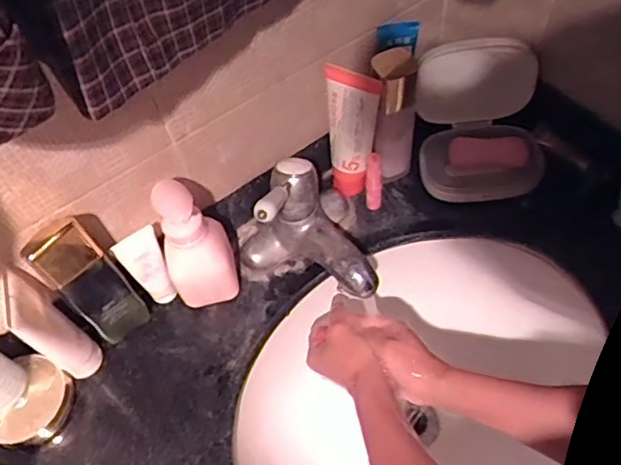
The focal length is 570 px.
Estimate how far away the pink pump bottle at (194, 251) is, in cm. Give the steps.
Edge pixels: (172, 178), (203, 307)
Actual size ≈ 12.9 cm
Size in the image = √((203 - 172)² + (307 - 178)²) = 133 px
Distance = focal length · actual size / size in the image = 570 · 12.9 / 133 = 55.3 cm
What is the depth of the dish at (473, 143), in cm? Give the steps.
Edge pixels: (479, 38), (479, 202)
Actual size ≈ 18.4 cm
Size in the image = 202 - 38 = 164 px
Distance = focal length · actual size / size in the image = 570 · 18.4 / 164 = 64.0 cm
